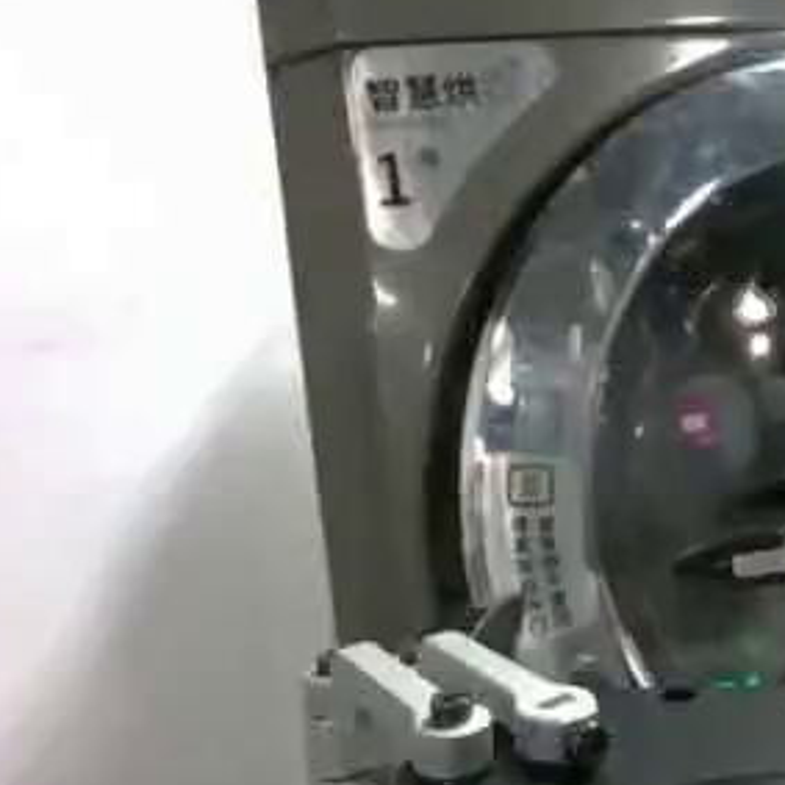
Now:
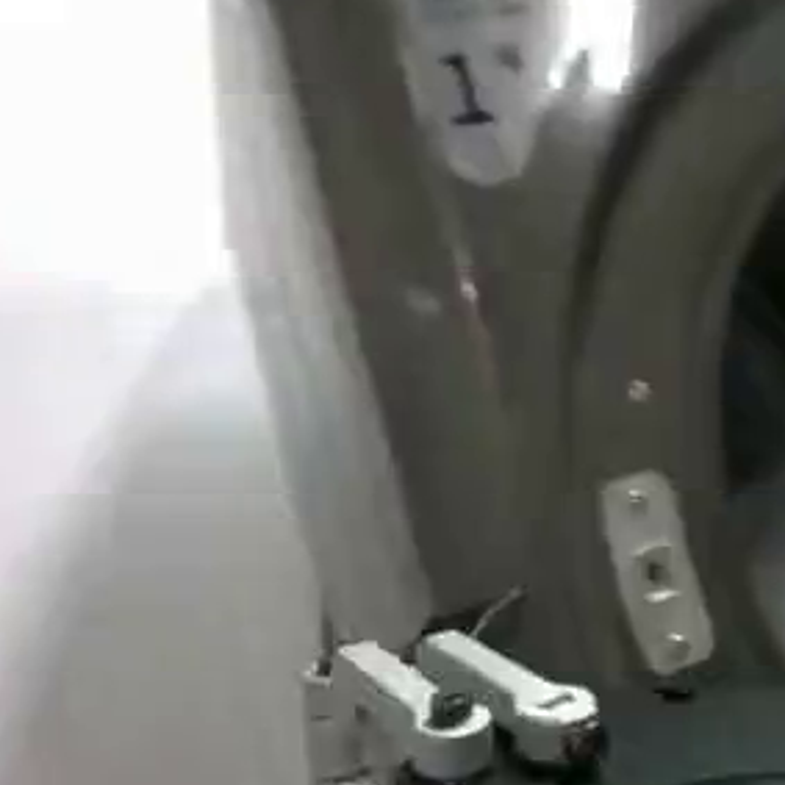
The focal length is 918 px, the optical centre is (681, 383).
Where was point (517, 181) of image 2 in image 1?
[423, 248]
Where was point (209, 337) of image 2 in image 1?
hidden
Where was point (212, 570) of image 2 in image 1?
[288, 523]
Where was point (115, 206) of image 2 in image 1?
[245, 212]
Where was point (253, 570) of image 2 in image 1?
[322, 528]
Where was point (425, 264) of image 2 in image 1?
[352, 306]
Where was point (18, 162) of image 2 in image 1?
[175, 171]
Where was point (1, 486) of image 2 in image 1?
[132, 435]
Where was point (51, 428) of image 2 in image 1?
[175, 391]
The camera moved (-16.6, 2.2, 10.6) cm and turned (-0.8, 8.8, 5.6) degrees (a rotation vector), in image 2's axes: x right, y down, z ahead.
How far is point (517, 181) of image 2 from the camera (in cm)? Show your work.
Same point in image 1: (423, 248)
Lens distortion: small
Corrected for the turn = (423, 248) rotated by (0.8, -8.8, -5.6) degrees = (248, 261)
Shift in x = 248 - 517 = -269 px
Pixels from centre = 248 - 681 = -433 px
Depth = (focal length * move right - pixels from centre * move ahead) / shift = (918 * (-16.6) - (-433) * 10.6) / (-269) = (-15238.8 - (-4589.8)) / (-269) = -10649 / (-269) = 39.6 cm
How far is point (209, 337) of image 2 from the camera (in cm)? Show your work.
Same point in image 1: hidden, so can't triangulate
Depth by eye ≈ 115.2 cm
